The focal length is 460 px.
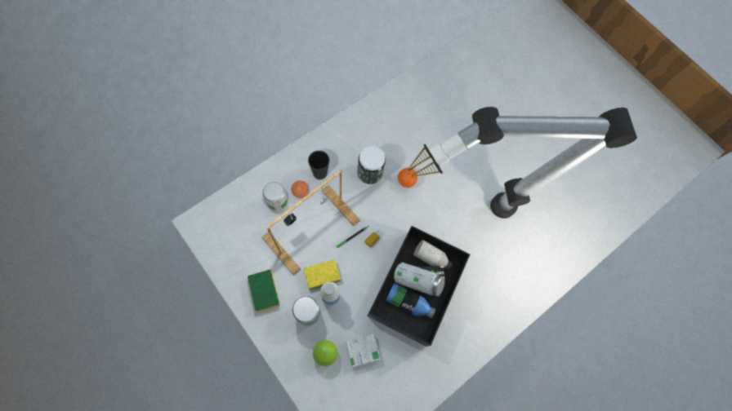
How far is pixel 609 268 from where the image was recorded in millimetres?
2413

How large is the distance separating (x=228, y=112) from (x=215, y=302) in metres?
1.054

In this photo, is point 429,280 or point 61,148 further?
point 61,148

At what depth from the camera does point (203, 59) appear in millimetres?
2704

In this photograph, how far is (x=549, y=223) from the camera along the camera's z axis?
153.3 cm

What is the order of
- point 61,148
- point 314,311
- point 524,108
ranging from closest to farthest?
point 314,311 < point 524,108 < point 61,148

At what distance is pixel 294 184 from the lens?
4.845 feet

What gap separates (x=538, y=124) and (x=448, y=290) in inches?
23.61

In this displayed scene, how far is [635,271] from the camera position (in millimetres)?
2416

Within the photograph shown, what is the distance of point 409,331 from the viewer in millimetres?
1392

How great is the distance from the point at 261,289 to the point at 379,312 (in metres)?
0.361

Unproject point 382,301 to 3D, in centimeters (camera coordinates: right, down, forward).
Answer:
(5.1, 29.5, 141.8)

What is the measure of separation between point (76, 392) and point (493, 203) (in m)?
2.015

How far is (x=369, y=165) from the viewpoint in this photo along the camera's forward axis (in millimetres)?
1429

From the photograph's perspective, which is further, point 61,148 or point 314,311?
point 61,148

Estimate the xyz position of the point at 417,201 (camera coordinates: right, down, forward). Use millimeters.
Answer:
(170, -12, 1534)

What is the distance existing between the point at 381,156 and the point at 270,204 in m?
0.374

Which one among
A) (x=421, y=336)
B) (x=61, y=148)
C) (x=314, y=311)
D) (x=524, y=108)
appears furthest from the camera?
(x=61, y=148)

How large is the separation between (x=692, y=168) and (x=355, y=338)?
132.3cm

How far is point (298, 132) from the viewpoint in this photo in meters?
2.580

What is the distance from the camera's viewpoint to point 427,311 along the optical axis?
4.498ft

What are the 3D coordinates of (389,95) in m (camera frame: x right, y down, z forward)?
(0.084, -0.396, 1.663)

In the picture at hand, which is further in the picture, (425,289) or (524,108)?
(524,108)
